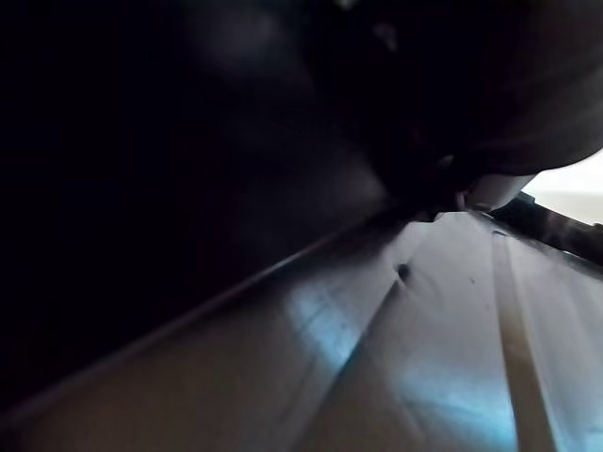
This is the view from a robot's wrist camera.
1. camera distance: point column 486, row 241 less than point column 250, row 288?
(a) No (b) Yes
(a) No
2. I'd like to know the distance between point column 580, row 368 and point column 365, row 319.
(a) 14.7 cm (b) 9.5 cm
(b) 9.5 cm
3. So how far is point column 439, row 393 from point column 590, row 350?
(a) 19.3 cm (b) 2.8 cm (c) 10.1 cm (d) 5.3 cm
(c) 10.1 cm
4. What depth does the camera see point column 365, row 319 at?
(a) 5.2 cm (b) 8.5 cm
(b) 8.5 cm
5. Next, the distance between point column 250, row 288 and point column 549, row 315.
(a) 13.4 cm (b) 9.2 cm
(a) 13.4 cm
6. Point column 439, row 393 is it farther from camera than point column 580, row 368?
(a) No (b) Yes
(a) No
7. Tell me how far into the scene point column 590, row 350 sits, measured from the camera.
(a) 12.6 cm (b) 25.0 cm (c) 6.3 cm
(a) 12.6 cm
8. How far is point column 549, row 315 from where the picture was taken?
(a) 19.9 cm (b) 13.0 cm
(b) 13.0 cm
